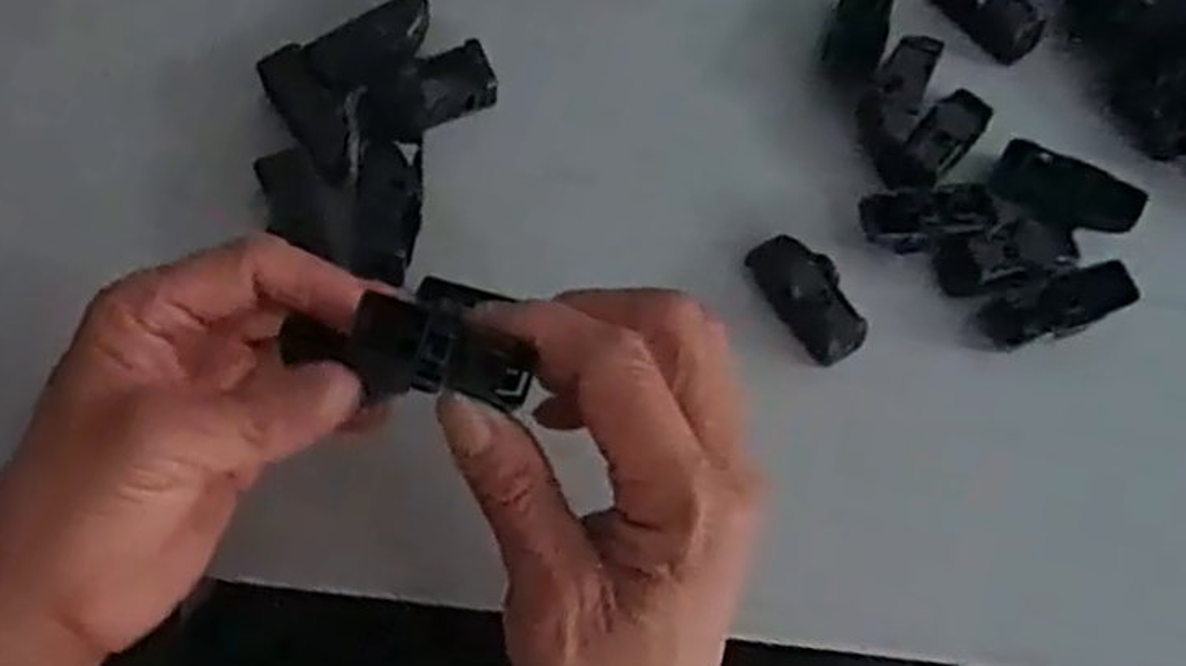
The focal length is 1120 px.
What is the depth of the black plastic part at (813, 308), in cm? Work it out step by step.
Edges: (770, 238), (849, 356)
Actual size ~ 4.9 cm
Size in pixels = sqrt((849 - 770)**2 + (356 - 238)**2) = 142 px
Distance = focal length * actual size / size in pixels = 1120 * 4.9 / 142 = 38.6 cm
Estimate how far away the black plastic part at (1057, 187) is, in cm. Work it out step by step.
Edges: (994, 165), (1139, 220)
Actual size ~ 5.4 cm
Size in pixels = sqrt((1139 - 994)**2 + (220 - 165)**2) = 155 px
Distance = focal length * actual size / size in pixels = 1120 * 5.4 / 155 = 39.0 cm
